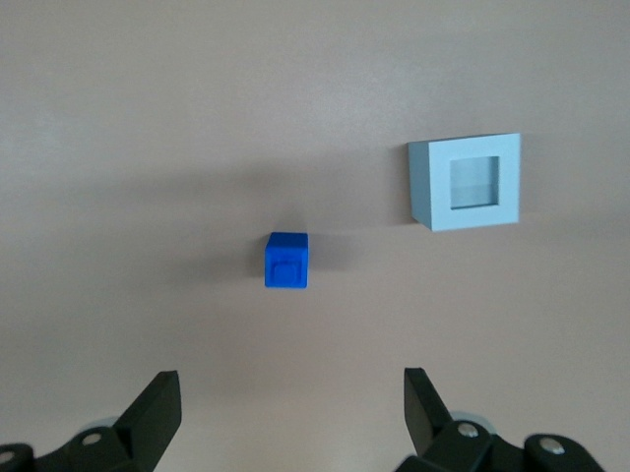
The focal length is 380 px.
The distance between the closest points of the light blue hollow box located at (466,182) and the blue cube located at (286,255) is 12.2 cm.
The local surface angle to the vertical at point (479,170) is 80°.
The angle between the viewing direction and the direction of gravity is 14°.
